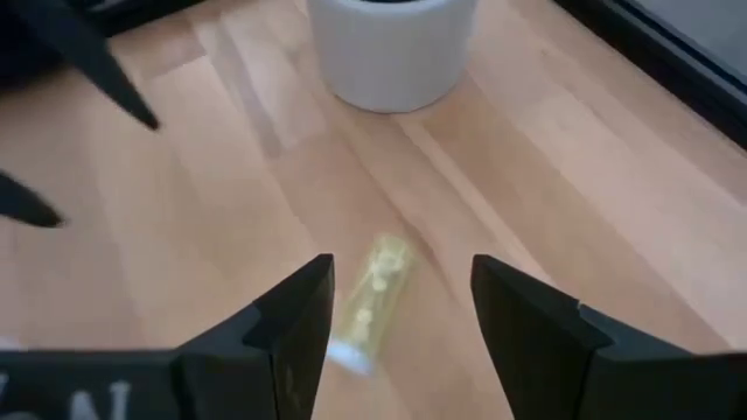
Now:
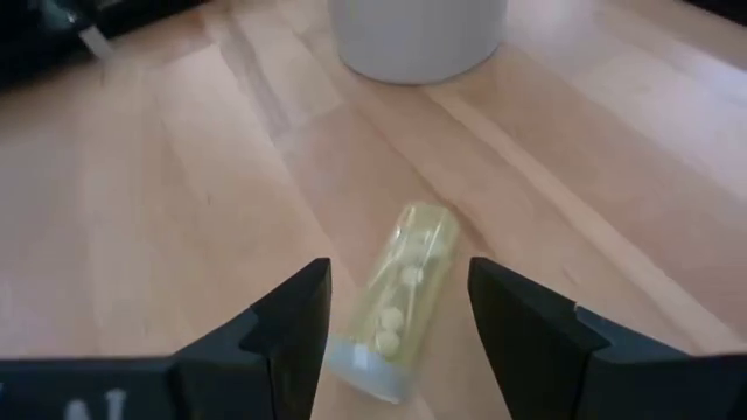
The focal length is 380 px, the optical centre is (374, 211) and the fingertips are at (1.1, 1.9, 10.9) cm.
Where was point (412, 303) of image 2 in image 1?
[380, 304]
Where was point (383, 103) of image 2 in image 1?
[360, 129]
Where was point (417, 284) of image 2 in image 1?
[383, 290]
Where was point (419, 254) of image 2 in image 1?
[387, 269]
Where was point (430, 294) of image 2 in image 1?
[393, 298]
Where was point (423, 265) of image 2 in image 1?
[387, 277]
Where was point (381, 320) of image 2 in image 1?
[358, 316]
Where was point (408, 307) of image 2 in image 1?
[377, 307]
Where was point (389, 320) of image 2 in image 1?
[363, 316]
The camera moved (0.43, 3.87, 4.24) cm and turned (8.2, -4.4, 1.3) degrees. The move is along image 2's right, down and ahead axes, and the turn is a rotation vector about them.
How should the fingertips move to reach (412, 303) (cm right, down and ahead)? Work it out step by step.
Same point in image 1: (380, 304)
Lens distortion: small
Corrected for the turn = (380, 304) rotated by (-8.2, 4.4, -1.3) degrees = (413, 364)
Shift in y = 364 − 303 = 61 px
Pixels from centre = 364 − 211 = 153 px
Depth = (focal length × move down − pixels from centre × move ahead) / shift = (380 × 3.87 − 153 × 4.24) / 61 = (1470.6 − 648.72) / 61 = 821.88 / 61 = 13.5 cm
Right of the camera = (x − centre x) × depth / focal length = (412 − 374) × 13.5 / 380 = 1.4 cm
Down from the camera = (y − centre y) × depth / focal length = (303 − 211) × 13.5 / 380 = 3.3 cm
Offset = (right, down, depth) − fingertips = (1.4, 3.3, 13.5) − (1.1, 1.9, 10.9) = (0.3, 1.4, 2.6) cm
Between the fingers? no
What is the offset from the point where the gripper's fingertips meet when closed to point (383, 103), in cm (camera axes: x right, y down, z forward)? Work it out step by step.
Same point in image 1: (360, 129)
Lens distortion: small
Corrected for the turn = (360, 129) rotated by (-8.2, 4.4, -1.3) degrees = (388, 185)
Shift in y = 185 − 103 = 82 px
Pixels from centre = 185 − 211 = -26 px
Depth = (focal length × move down − pixels from centre × move ahead) / shift = (380 × 3.87 − (-26) × 4.24) / 82 = (1470.6 − (-110.24)) / 82 = 1580.84 / 82 = 19.3 cm
Right of the camera = (x − centre x) × depth / focal length = (383 − 374) × 19.3 / 380 = 0.5 cm
Down from the camera = (y − centre y) × depth / focal length = (103 − 211) × 19.3 / 380 = -5.5 cm
Offset = (right, down, depth) − fingertips = (0.5, -5.5, 19.3) − (1.1, 1.9, 10.9) = (-0.6, -7.4, 8.4) cm
Between the fingers? no
